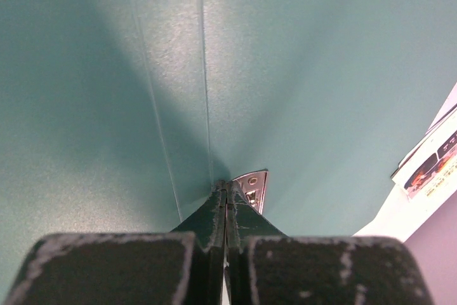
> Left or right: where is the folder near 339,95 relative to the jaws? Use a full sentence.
The folder near 339,95 lies to the gripper's right.
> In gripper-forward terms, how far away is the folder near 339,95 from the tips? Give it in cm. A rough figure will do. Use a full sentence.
The forward distance from the fingertips along the tool axis to the folder near 339,95 is 4 centimeters.
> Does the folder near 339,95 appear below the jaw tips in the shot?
No.
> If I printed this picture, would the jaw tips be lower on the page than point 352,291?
No.
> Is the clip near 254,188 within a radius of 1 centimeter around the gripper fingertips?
no
